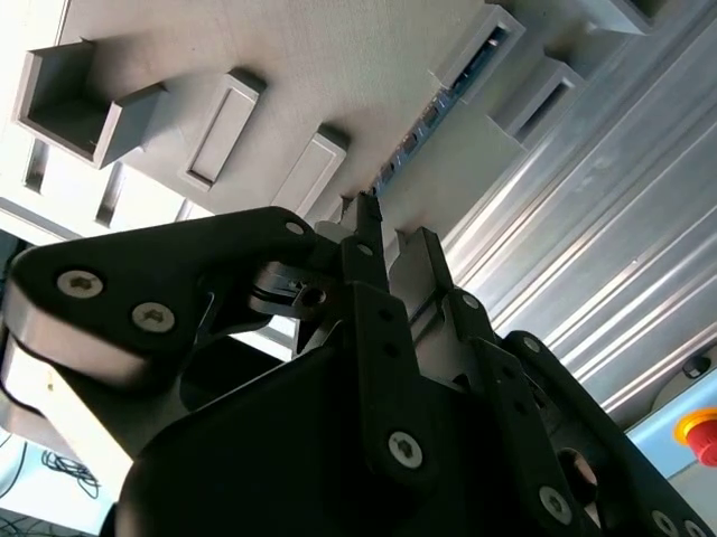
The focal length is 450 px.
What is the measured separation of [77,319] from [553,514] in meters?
0.08

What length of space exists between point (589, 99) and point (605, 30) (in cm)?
2.9

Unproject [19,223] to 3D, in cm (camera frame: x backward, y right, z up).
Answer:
(-25.9, -19.9, 2.5)

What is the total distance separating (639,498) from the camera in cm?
8.4

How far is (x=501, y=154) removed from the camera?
222 millimetres

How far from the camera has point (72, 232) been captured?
0.863 ft

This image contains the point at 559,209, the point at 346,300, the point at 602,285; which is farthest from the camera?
the point at 602,285

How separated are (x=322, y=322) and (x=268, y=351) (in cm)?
20.7

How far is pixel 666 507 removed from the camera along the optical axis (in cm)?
8.6

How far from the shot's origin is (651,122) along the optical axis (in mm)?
216

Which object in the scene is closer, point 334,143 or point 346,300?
point 346,300

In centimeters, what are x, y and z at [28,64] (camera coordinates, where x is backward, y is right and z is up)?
(-17.0, -12.7, 7.8)

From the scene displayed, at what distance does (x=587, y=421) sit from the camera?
10.2cm

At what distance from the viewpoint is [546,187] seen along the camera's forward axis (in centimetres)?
23.6

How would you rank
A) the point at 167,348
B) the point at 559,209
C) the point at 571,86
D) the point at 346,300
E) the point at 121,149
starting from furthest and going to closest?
the point at 559,209, the point at 121,149, the point at 571,86, the point at 346,300, the point at 167,348

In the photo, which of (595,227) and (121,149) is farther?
(595,227)

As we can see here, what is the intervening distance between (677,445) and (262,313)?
31.5 centimetres

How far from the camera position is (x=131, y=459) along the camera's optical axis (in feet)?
0.20

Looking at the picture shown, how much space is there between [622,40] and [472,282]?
14.2 cm

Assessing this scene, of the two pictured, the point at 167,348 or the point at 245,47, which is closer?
the point at 167,348

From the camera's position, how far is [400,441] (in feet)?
0.22

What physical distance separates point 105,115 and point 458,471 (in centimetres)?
22.8

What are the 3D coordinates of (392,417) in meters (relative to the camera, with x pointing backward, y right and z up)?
(-0.071, 0.006, -0.024)
